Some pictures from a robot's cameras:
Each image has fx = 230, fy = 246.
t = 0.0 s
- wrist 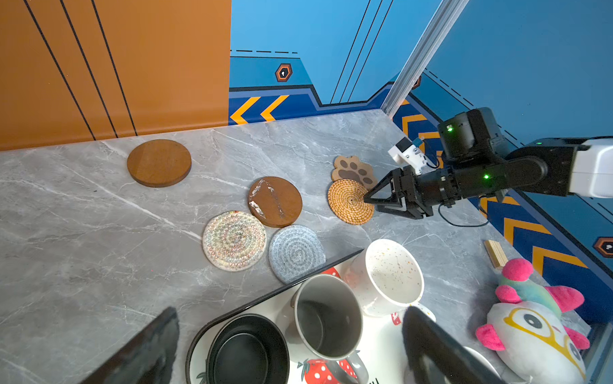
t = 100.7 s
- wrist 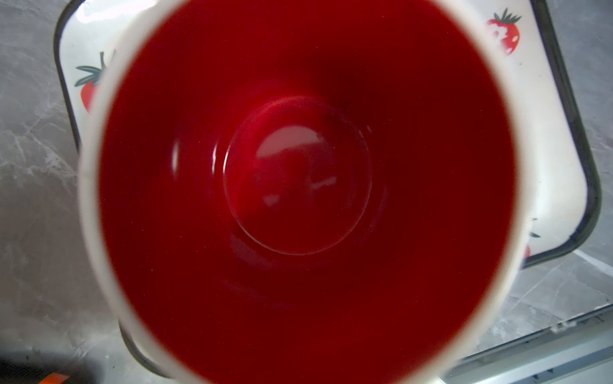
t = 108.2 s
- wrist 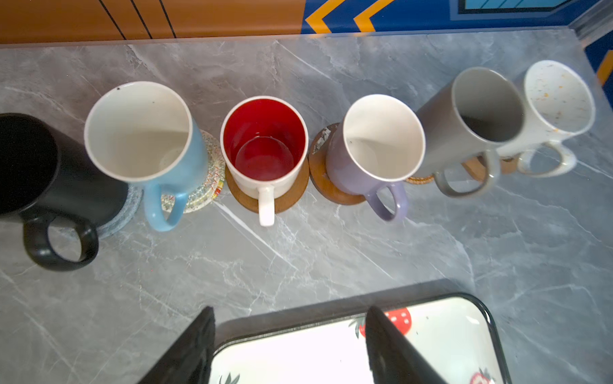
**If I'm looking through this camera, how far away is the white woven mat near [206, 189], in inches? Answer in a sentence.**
In camera coordinates, the white woven mat near [206, 189] has a depth of 10.9 inches.

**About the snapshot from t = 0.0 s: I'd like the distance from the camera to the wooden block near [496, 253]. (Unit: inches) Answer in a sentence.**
The wooden block near [496, 253] has a depth from the camera of 21.4 inches.

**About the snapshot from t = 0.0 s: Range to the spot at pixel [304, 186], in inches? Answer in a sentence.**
Along the camera's viewing axis, the spot at pixel [304, 186] is 19.9 inches out.

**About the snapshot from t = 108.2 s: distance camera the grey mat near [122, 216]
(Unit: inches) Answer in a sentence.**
Along the camera's viewing axis, the grey mat near [122, 216] is 9.9 inches out.

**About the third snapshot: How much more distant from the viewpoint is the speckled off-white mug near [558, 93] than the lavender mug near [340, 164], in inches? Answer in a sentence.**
The depth gap between the lavender mug near [340, 164] and the farther speckled off-white mug near [558, 93] is 2.5 inches.

